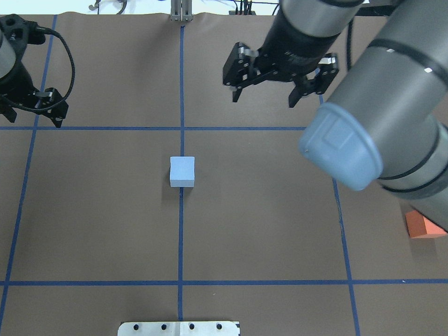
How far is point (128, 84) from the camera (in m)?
0.95
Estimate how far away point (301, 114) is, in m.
0.92
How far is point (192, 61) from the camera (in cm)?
98.1
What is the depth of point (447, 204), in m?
0.33
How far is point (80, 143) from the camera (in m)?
0.88
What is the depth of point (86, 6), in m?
1.20
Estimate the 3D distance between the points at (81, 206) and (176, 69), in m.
0.48
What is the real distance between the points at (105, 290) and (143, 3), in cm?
99.5
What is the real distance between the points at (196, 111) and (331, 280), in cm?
54.8
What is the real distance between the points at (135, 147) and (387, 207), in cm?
66.7
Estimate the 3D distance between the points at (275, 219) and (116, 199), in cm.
40.1
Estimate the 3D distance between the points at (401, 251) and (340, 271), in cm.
16.5
